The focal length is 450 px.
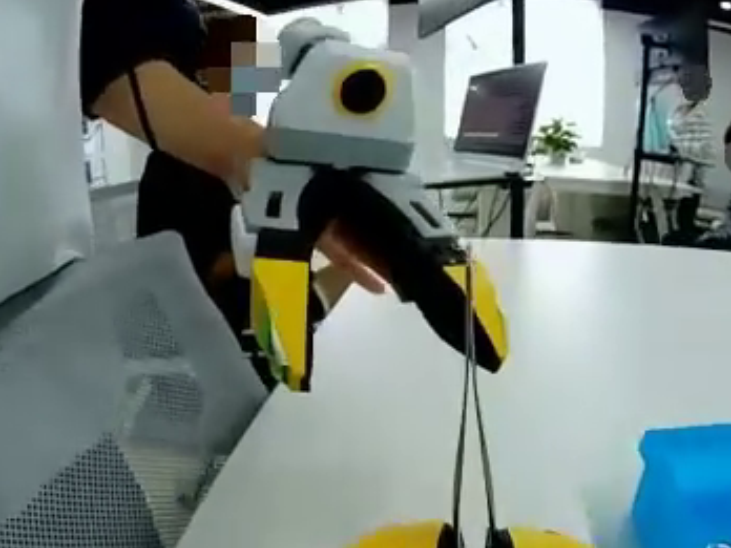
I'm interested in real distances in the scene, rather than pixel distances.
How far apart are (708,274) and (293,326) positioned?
27.71 inches

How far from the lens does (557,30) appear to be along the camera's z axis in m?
3.700

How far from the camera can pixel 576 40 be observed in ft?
12.059

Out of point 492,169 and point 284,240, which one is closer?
point 284,240

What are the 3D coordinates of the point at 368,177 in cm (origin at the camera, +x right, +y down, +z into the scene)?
(0.0, -5.0, 22.9)

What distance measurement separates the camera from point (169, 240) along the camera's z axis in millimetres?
335

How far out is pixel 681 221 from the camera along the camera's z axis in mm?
2021

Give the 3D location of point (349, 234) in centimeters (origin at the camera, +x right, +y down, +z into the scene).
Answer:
(-0.9, -2.1, 23.7)

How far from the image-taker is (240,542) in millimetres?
213

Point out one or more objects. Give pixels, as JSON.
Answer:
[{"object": "tweezers", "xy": [473, 423]}, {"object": "grey mesh chair", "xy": [59, 509]}]

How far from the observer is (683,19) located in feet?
4.290

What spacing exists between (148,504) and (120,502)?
0.070 ft

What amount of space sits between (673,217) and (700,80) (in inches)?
35.41

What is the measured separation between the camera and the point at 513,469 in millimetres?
246

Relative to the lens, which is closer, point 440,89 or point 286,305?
point 286,305

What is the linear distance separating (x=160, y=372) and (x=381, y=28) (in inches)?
187.90

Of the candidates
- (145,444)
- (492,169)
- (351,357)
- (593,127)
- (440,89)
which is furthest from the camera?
(440,89)

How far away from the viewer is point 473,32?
3962 mm
